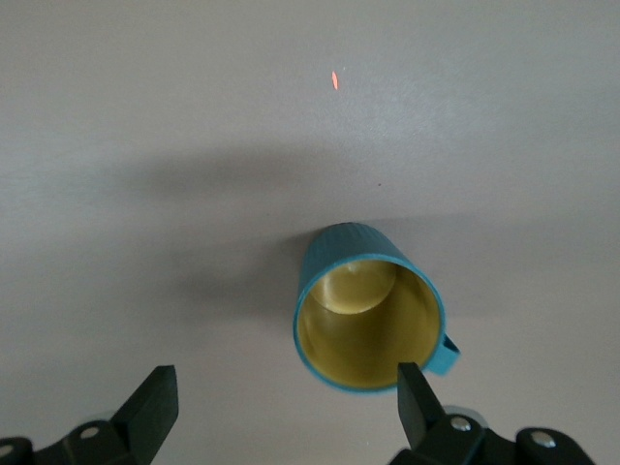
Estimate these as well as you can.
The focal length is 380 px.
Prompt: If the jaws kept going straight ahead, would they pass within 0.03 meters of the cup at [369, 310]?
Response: No.

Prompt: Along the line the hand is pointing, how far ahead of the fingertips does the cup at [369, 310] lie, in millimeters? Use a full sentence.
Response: Projected onto the approach axis, the distance from the fingertips to the cup at [369, 310] comes to 137 millimeters.

